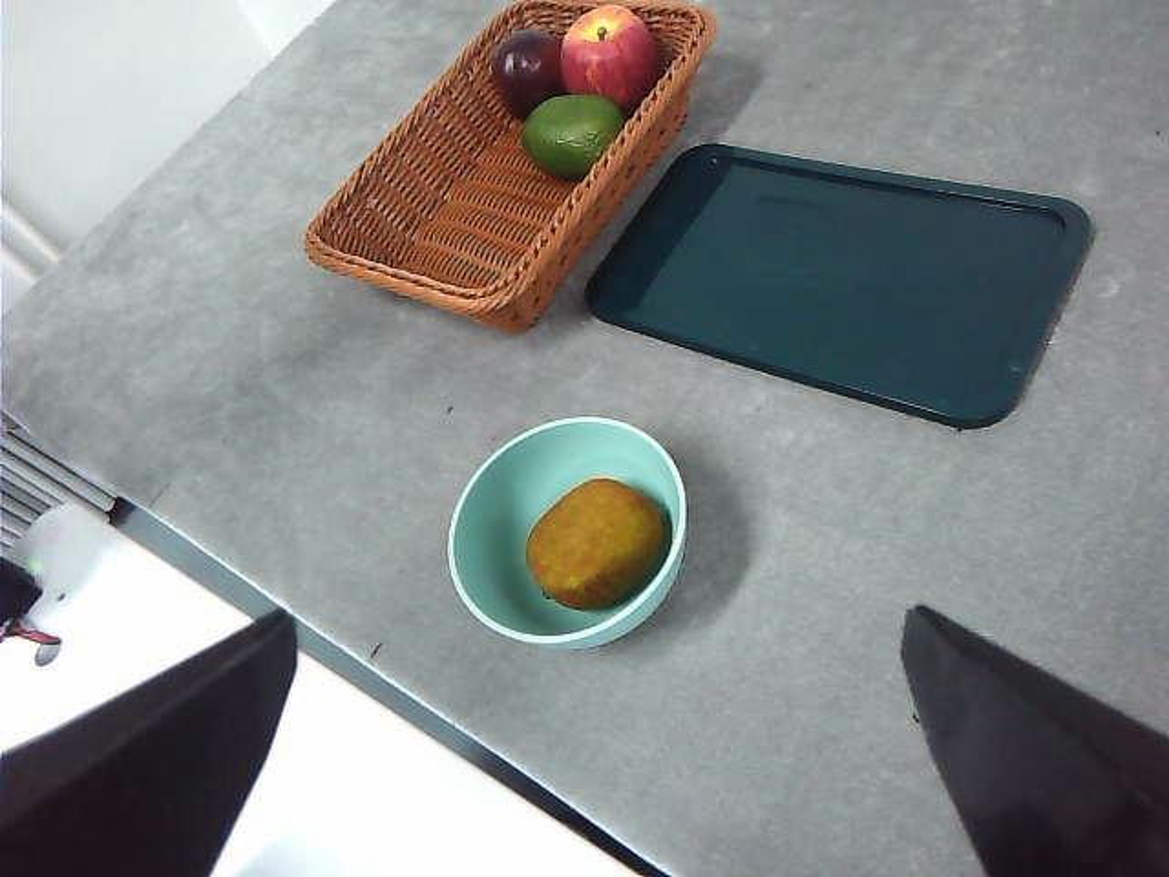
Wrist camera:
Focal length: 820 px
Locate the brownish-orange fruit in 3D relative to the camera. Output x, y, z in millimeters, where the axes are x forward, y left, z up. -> (395, 1, -51)
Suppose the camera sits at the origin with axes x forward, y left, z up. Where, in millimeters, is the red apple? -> (562, -8, 261)
